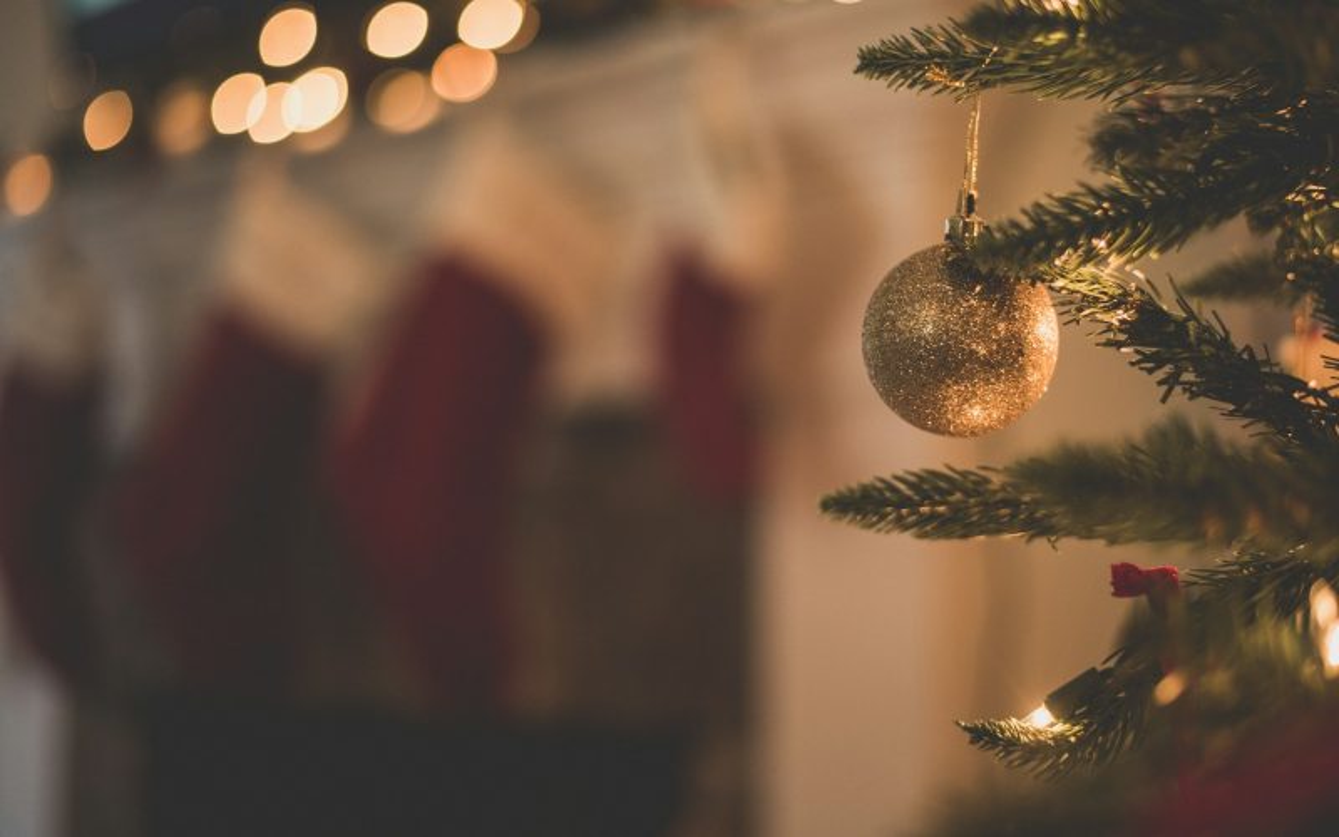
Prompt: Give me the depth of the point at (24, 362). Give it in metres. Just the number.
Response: 1.78

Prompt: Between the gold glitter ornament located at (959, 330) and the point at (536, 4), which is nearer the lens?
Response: gold glitter ornament located at (959, 330)

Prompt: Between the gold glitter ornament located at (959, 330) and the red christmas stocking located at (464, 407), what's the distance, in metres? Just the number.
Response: 1.03

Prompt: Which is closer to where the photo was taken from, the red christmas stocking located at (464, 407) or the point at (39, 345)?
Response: red christmas stocking located at (464, 407)

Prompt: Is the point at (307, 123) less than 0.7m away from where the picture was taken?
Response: no

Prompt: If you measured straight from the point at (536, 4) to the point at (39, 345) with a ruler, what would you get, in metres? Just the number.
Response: 0.72

